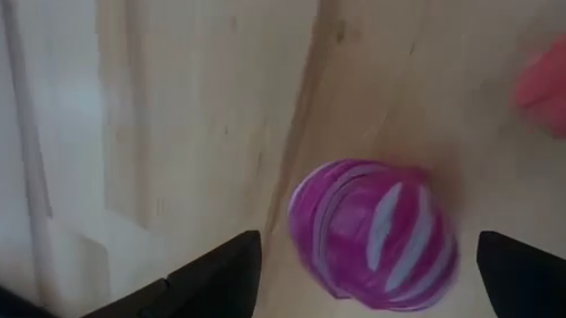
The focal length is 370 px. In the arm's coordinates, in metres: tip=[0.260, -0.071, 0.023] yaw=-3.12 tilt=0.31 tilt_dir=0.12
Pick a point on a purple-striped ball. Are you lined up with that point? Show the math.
Purple-striped ball: pixel (376, 235)
Where the gripper would land: (371, 251)
Error right in the image ≈ 0.001 m
Error up in the image ≈ 0.006 m
Image right, in the arm's axes = (cos(yaw), sin(yaw)) = (cos(-3.12), sin(-3.12)) = (-1.000, -0.022)
Image up, in the arm's axes = (-sin(yaw), cos(yaw)) = (0.022, -1.000)
Move = error right × image right + error up × image up = 0.001 × (-1.000, -0.022) + 0.006 × (0.022, -1.000) = (-0.001, -0.006) m
New position = tip + move = (0.260, -0.071) + (-0.001, -0.006) = (0.259, -0.077) m
Length of the move = √((-0.001)² + (-0.006)²) = 0.006 m
Lined up (within 0.02 m)? 0.006 < 0.02, so yes
